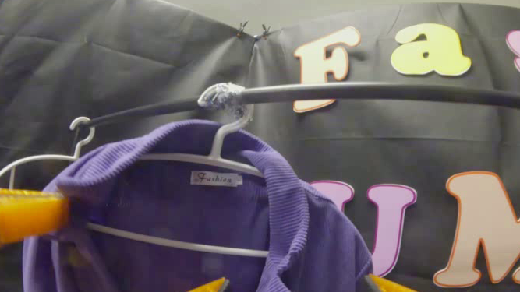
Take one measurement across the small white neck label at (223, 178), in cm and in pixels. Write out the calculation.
Actual span ≈ 5.2 cm
Opposite edges: (191, 177), (242, 180)
Span in pixels = √((242 − 191)² + (180 − 177)²) = 51 px
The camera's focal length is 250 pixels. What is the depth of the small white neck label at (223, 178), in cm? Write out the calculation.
Depth = focal length × actual span ÷ span in pixels = 250 × 5.2 ÷ 51 = 25.5 cm
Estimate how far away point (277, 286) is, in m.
0.192
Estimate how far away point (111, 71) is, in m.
0.582
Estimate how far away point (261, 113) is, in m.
0.868
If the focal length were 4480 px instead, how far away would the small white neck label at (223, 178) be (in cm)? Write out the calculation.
Depth = focal length × actual span ÷ span in pixels = 4480 × 5.2 ÷ 51 = 456.8 cm
